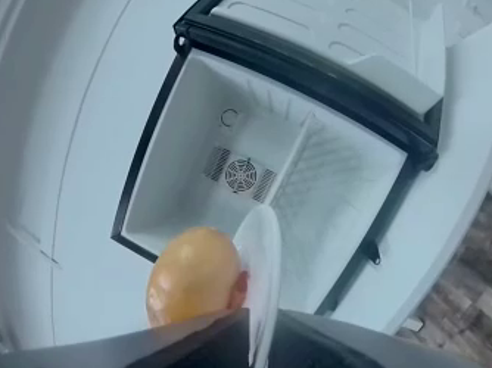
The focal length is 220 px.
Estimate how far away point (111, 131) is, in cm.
105.4
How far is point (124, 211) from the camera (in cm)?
38.9
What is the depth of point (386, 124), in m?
0.302
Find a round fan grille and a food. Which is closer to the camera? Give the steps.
Round fan grille: at (240, 172), depth ≈ 56.4 cm
Food: at (198, 277), depth ≈ 13.0 cm
Compare the depths: 13.0 < 56.4
Closer to the camera: food
